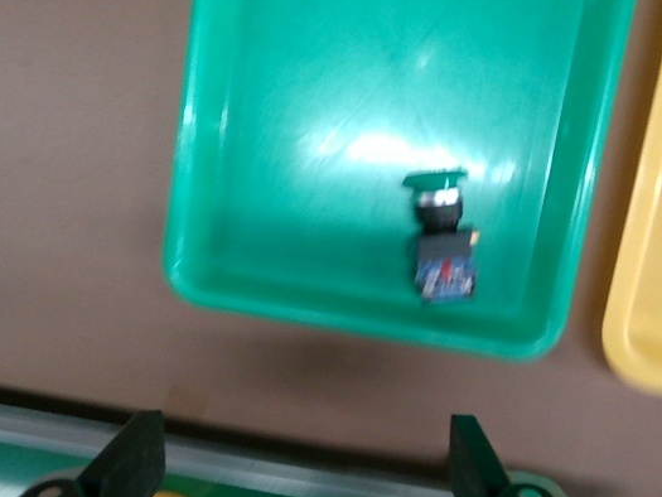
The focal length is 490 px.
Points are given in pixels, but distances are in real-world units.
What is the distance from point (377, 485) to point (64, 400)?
23.2 cm

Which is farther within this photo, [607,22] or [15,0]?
[15,0]

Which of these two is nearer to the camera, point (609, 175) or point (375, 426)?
point (609, 175)

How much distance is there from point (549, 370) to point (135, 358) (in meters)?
0.283

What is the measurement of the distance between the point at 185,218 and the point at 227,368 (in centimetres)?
10.8

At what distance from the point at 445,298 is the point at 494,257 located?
48 millimetres

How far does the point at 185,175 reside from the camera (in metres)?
0.303

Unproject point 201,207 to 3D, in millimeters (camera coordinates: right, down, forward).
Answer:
(-84, -27, 319)

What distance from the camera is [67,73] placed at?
0.327 m

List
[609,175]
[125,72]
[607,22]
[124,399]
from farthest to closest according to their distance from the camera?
[124,399] → [125,72] → [609,175] → [607,22]

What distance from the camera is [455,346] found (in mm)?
300

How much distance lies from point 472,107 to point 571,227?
9.5 cm

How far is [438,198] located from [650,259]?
0.475ft

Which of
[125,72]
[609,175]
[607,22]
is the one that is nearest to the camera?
[607,22]

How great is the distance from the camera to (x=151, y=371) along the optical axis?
0.345m

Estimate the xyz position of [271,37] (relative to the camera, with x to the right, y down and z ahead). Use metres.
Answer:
(-0.038, -0.134, 0.310)

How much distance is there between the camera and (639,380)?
28.4 cm

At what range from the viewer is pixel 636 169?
0.295 metres

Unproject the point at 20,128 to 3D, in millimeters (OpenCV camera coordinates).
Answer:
(-211, -82, 335)

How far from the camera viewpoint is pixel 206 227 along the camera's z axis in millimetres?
325

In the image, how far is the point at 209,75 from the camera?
0.998 ft

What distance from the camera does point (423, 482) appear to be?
0.305 metres

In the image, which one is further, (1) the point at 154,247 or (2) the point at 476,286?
(1) the point at 154,247
